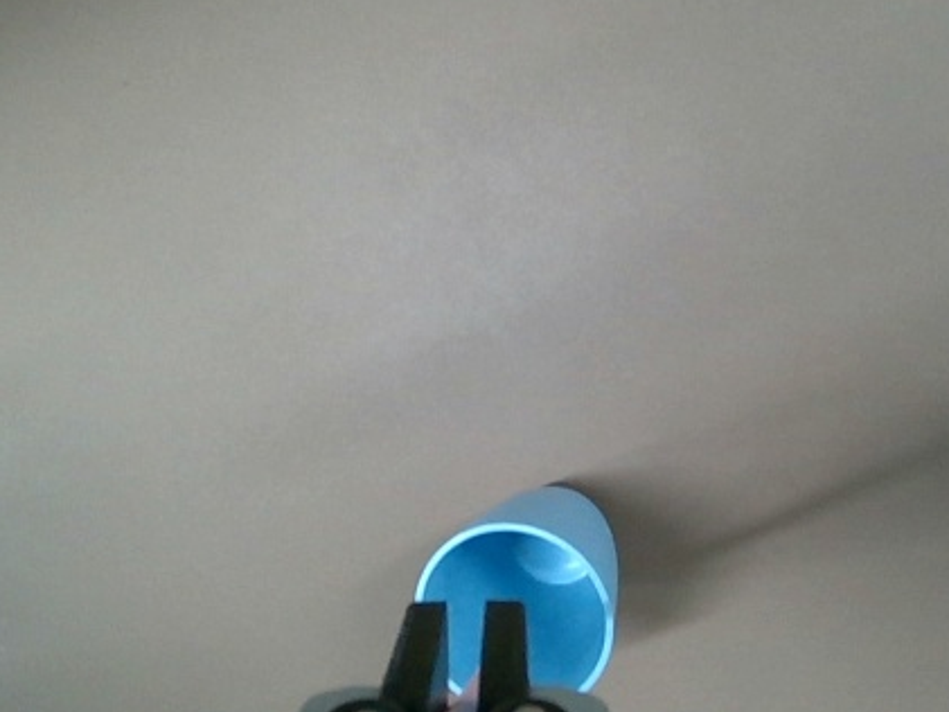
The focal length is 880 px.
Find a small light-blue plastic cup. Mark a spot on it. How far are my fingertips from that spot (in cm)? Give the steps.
Where the fingertips would meet: at (471, 656), depth ≈ 16.4 cm
Small light-blue plastic cup: at (485, 566), depth ≈ 41.0 cm
Ahead = object depth - fingertip depth = 41.0 - 16.4 = 24.6 cm
Right of the fingertips ≈ -0.9 cm
Down from the fingertips ≈ 4.7 cm
Distance = sqrt(ahead^2 + right^2 + down^2) = sqrt(24.6^2 + (-0.9)^2 + 4.7^2) = 25.1 cm
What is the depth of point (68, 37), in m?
0.47
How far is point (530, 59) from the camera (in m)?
0.42
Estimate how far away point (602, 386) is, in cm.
42.5
